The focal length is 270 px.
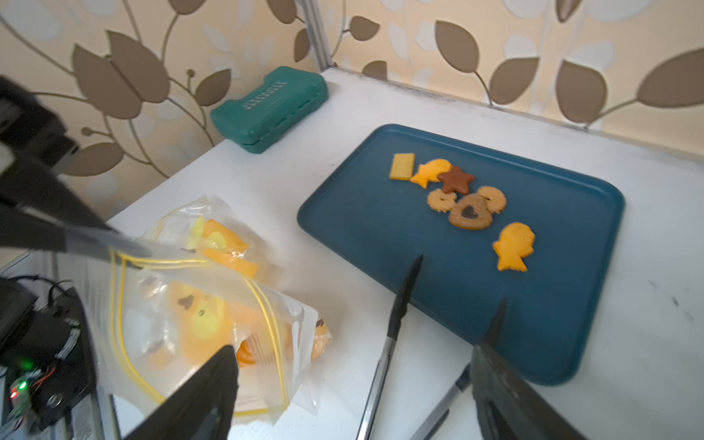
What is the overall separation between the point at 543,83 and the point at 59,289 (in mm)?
896

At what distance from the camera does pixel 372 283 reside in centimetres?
35.1

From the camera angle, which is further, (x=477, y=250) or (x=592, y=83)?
(x=592, y=83)

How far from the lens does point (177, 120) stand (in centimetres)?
60.6

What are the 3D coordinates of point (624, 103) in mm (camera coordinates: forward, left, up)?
(395, -402, 161)

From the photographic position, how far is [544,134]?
1.425 ft

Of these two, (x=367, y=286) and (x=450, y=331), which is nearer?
(x=450, y=331)

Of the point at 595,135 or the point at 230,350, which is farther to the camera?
the point at 595,135

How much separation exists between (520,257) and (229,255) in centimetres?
37.3

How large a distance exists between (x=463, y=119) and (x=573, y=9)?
19.2cm

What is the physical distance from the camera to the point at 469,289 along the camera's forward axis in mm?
316

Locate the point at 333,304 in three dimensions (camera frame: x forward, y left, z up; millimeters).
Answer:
(347, 23, -100)

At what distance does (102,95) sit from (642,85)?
893mm

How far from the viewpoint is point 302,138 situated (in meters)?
0.588

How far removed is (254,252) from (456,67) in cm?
49.7

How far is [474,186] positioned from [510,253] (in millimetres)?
116

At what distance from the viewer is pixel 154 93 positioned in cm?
55.5

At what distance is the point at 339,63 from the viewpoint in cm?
74.4

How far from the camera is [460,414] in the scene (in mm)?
257

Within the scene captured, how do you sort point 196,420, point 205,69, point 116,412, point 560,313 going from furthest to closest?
point 205,69 → point 116,412 → point 560,313 → point 196,420

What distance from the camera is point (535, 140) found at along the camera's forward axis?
1.414 ft

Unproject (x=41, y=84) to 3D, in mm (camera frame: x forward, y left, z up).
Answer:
(444, 529, 215)

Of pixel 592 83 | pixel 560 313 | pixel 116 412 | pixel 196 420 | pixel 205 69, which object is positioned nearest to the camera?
pixel 196 420
